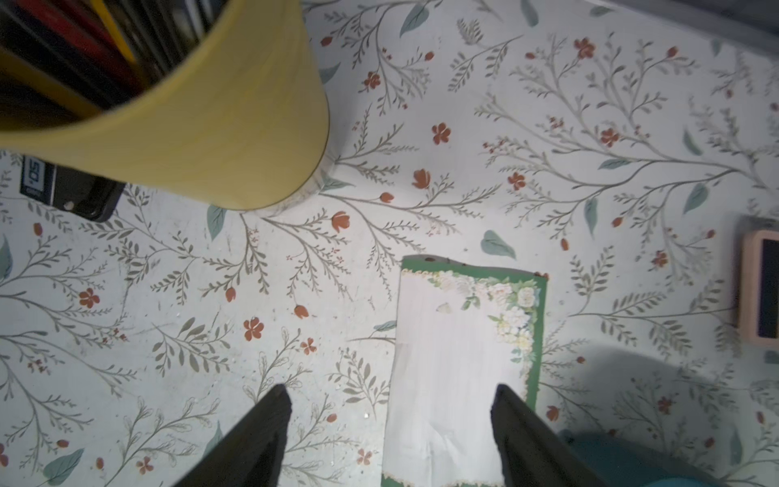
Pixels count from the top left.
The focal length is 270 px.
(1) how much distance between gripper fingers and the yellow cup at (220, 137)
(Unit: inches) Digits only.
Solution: 4.0
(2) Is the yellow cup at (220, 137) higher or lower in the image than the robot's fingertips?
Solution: higher
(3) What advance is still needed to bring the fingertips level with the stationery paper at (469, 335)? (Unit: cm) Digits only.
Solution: 10.2
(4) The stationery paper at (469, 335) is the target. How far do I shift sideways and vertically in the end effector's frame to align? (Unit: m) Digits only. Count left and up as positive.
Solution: (-0.064, -0.074)
